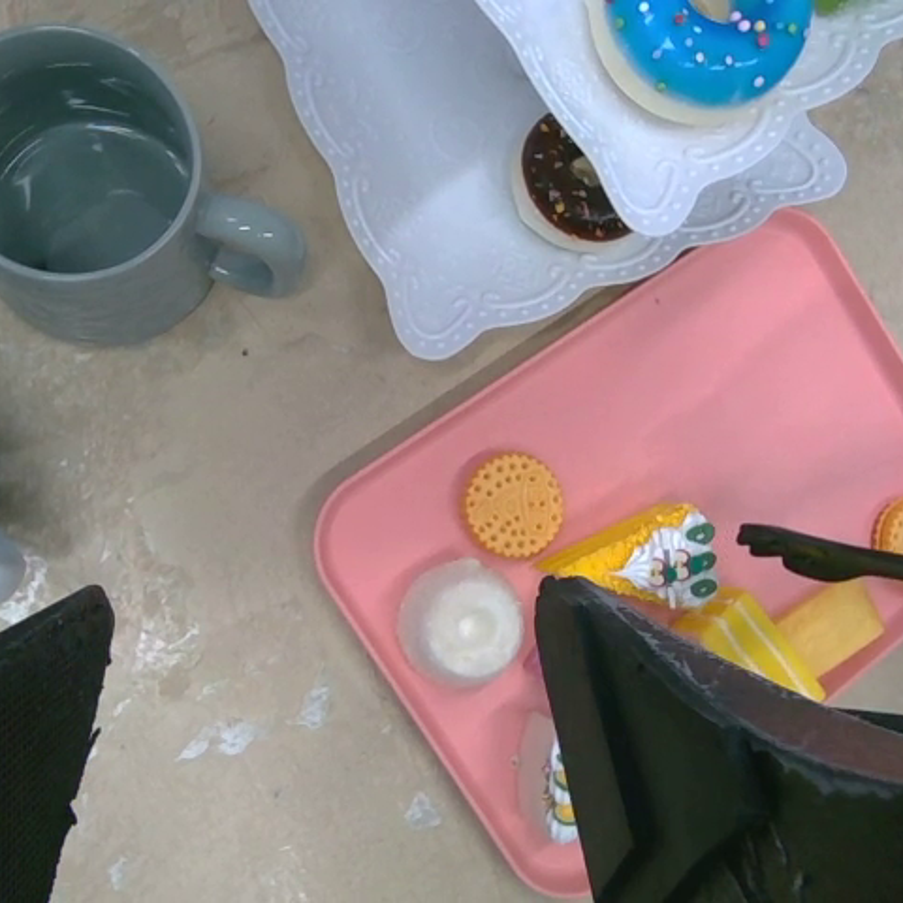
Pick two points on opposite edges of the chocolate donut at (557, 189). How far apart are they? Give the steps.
Real span ≈ 5.9 cm
Edge pixels: (525, 137), (591, 248)
Span in the image = √((591 - 525)² + (248 - 137)²) = 129 px
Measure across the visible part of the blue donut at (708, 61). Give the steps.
Real span ≈ 5.3 cm
Edge pixels: (623, 53), (800, 53)
Span in the image = 800 - 623 = 177 px
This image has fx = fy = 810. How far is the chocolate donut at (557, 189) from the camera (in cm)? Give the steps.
Distance = focal length · real span / span in the image = 810 · 5.9 / 129 = 37.0 cm
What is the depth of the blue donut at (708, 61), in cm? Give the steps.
Distance = focal length · real span / span in the image = 810 · 5.3 / 177 = 24.3 cm
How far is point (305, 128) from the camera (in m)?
0.37
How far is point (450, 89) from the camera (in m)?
0.38
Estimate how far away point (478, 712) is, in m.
0.37
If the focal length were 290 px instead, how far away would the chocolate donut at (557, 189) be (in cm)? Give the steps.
Distance = focal length · real span / span in the image = 290 · 5.9 / 129 = 13.3 cm
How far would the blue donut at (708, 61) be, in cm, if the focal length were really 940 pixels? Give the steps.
Distance = focal length · real span / span in the image = 940 · 5.3 / 177 = 28.1 cm
